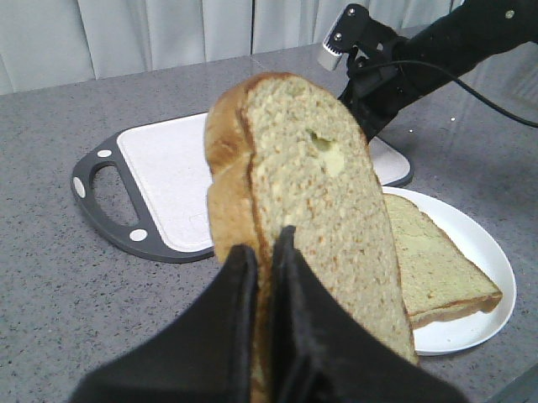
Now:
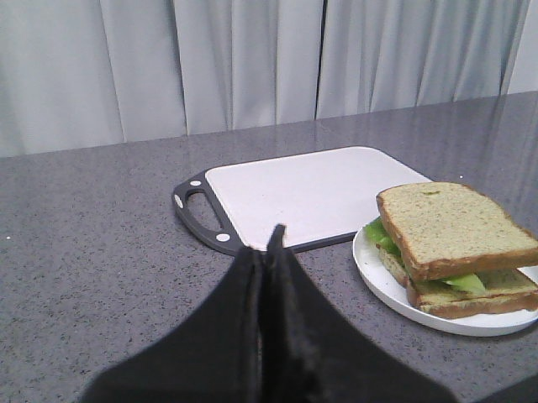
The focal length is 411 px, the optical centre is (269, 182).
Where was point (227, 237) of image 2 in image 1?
[143, 234]
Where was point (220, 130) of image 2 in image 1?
[137, 71]
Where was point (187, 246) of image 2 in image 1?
[93, 248]
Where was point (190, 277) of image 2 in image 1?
[96, 297]
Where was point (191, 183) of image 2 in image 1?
[98, 154]
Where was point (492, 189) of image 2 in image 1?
[443, 146]
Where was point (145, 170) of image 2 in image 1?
[39, 134]
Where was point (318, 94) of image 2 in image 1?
[253, 23]
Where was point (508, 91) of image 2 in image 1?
hidden
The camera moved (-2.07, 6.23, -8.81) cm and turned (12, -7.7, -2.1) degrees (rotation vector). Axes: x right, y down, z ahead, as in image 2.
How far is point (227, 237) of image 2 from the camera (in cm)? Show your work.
In image 1: (143, 234)
Lens distortion: small
Corrected for the turn = (143, 234) rotated by (-12, 7.7, 2.1) degrees = (194, 318)
Shift in y = 318 - 237 = 81 px
Pixels from centre = 318 - 182 = 136 px
Depth = (focal length * move down - pixels from centre * move ahead) / shift = (411 * 6.23 - 136 * (-8.81)) / 81 = (2560.53 - (-1198.16)) / 81 = 3758.69 / 81 = 46.4 cm
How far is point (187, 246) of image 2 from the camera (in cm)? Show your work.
In image 1: (93, 248)
Lens distortion: small
Corrected for the turn = (93, 248) rotated by (-12, 7.7, 2.1) degrees = (144, 330)
Shift in y = 330 - 246 = 84 px
Pixels from centre = 330 - 182 = 148 px
Depth = (focal length * move down - pixels from centre * move ahead) / shift = (411 * 6.23 - 148 * (-8.81)) / 84 = (2560.53 - (-1303.88)) / 84 = 3864.41 / 84 = 46.0 cm
